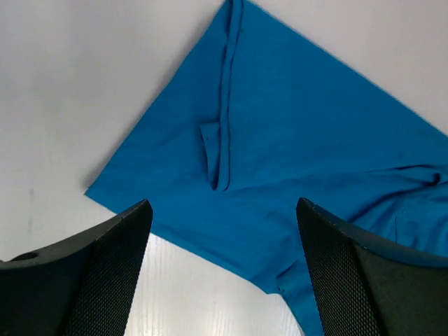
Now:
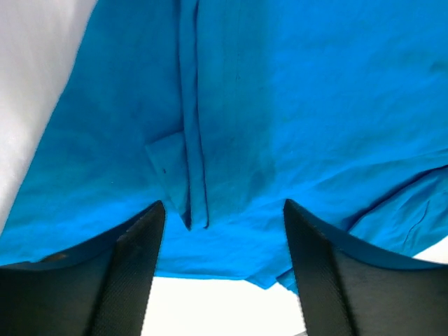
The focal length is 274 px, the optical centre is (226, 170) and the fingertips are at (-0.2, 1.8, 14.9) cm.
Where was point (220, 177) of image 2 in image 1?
[239, 150]
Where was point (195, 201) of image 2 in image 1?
[222, 162]
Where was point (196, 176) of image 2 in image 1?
[224, 146]
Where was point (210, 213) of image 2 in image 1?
[231, 173]
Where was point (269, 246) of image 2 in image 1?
[270, 240]
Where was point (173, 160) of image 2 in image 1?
[213, 134]
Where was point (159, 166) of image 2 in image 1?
[204, 137]
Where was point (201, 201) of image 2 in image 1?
[226, 162]
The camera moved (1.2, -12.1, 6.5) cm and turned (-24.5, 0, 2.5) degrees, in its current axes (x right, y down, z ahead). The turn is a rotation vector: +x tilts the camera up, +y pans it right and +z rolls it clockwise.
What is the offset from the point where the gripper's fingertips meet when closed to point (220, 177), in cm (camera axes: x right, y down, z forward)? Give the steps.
Same point in image 1: (239, 150)
Lens distortion: small
With the camera's turn undone = (239, 150) rotated by (24.5, 0, -2.5) degrees = (237, 20)
Disparity in y = 20 − 177 = -157 px
Pixels from centre = 20 − 170 = -150 px
Depth = (focal length × move down − pixels from centre × move ahead) ÷ disparity = (274 × (-12.1) − (-150) × 6.5) ÷ (-157) = (-3315.4 − (-975)) ÷ (-157) = -2340.4 ÷ (-157) = 14.9 cm
Right of the camera = (x − centre x) × depth ÷ focal length = (220 − 226) × 14.9 ÷ 274 = -0.3 cm
Down from the camera = (y − centre y) × depth ÷ focal length = (177 − 170) × 14.9 ÷ 274 = 0.4 cm
Offset = (right, down, depth) − fingertips = (-0.3, 0.4, 14.9) − (-0.2, 1.8, 14.9) = (-0.1, -1.4, 0.0) cm
If I closed now, would that point be between the fingertips? maybe
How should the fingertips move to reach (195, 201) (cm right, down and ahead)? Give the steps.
Same point in image 1: (222, 162)
Lens distortion: small
With the camera's turn undone = (222, 162) rotated by (24.5, 0, -2.5) degrees = (218, 36)
Disparity in y = 36 − 201 = -165 px
Pixels from centre = 36 − 170 = -134 px
Depth = (focal length × move down − pixels from centre × move ahead) ÷ disparity = (274 × (-12.1) − (-134) × 6.5) ÷ (-165) = (-3315.4 − (-871)) ÷ (-165) = -2444.4 ÷ (-165) = 14.8 cm
Right of the camera = (x − centre x) × depth ÷ focal length = (195 − 226) × 14.8 ÷ 274 = -1.7 cm
Down from the camera = (y − centre y) × depth ÷ focal length = (201 − 170) × 14.8 ÷ 274 = 1.7 cm
Offset = (right, down, depth) − fingertips = (-1.7, 1.7, 14.8) − (-0.2, 1.8, 14.9) = (-1.5, -0.1, -0.1) cm
If I closed now, would that point be between the fingertips? yes
